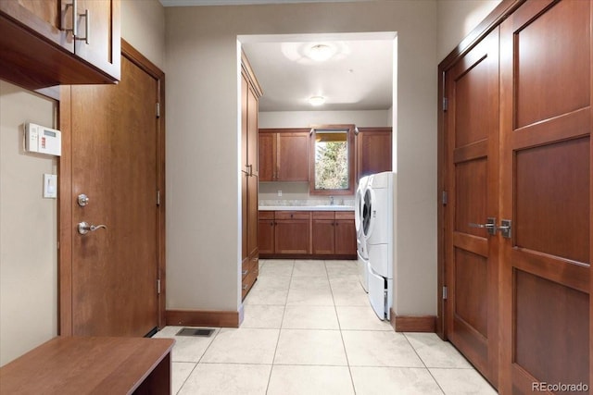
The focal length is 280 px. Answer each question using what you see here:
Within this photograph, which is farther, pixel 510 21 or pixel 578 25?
pixel 510 21

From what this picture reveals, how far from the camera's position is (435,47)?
2.24 m

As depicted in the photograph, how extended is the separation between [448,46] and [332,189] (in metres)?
3.19

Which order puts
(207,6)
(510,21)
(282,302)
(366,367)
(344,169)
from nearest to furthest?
(510,21), (366,367), (207,6), (282,302), (344,169)

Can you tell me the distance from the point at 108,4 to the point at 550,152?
75.7 inches

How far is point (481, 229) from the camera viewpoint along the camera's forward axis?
1.70m

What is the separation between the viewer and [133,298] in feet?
6.31

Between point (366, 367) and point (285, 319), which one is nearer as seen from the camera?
point (366, 367)

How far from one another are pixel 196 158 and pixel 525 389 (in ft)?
8.06

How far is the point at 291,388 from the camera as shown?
1568 millimetres

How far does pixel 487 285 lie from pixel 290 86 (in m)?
3.36

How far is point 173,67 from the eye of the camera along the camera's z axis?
7.59ft

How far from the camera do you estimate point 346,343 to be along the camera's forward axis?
2053 mm

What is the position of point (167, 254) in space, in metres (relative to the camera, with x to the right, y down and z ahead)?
(-1.06, 0.47, 2.32)

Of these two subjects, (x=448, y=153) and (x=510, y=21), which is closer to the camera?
(x=510, y=21)

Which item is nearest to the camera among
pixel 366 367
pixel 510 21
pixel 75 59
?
pixel 75 59

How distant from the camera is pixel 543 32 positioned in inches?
48.9

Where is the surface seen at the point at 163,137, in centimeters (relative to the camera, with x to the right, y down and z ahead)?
(-106, -48, 227)

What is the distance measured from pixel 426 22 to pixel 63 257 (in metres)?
2.84

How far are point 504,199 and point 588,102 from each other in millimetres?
555

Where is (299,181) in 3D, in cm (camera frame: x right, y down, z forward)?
(6, -29, 516)

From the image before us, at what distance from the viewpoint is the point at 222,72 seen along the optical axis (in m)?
2.31

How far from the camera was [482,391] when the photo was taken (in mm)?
1548
